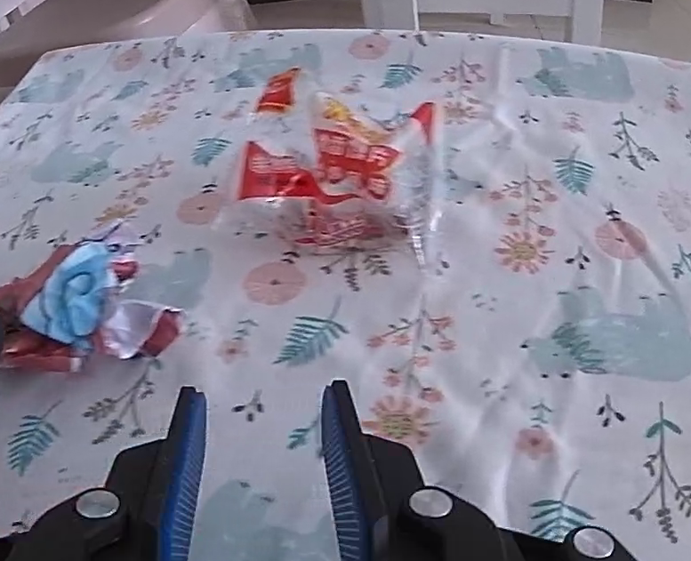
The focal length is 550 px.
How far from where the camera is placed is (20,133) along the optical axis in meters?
0.31

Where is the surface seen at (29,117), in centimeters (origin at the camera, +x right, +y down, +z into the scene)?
(-21.5, -11.3, 32.1)

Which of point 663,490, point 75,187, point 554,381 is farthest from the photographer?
point 75,187

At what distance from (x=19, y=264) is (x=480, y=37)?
0.895 feet

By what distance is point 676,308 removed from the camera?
0.17 m

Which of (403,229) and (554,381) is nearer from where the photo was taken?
(554,381)

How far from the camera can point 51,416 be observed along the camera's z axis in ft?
0.56

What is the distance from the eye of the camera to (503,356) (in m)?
0.17

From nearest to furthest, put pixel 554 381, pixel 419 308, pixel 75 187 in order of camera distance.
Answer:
pixel 554 381 → pixel 419 308 → pixel 75 187

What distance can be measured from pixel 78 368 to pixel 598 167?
0.23 metres

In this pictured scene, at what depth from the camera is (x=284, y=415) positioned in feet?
0.55

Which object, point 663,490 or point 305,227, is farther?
point 305,227

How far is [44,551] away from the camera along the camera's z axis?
0.06 meters

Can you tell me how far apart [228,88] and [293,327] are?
0.584ft

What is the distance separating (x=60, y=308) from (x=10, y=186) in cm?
16.0

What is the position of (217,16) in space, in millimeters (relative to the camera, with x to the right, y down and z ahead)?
(-140, -305, 567)

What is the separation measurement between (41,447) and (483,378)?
0.492ft

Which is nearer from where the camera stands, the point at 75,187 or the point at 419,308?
the point at 419,308

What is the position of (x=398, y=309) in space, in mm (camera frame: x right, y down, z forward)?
(19, 10, 190)

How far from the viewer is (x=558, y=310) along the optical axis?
0.18 m

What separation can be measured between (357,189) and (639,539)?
5.64 inches

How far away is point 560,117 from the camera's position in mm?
250

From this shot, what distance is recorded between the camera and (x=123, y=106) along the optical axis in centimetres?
30.9
